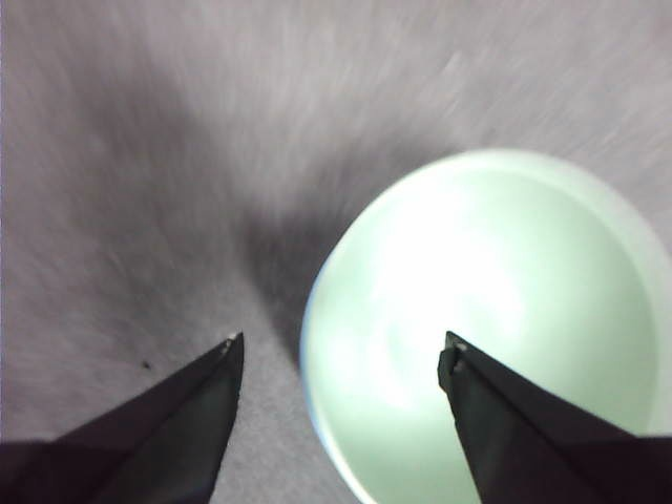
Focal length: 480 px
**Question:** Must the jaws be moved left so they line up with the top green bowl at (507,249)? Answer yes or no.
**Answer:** No.

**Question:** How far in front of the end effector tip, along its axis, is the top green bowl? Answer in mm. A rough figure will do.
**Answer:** Roughly 100 mm.

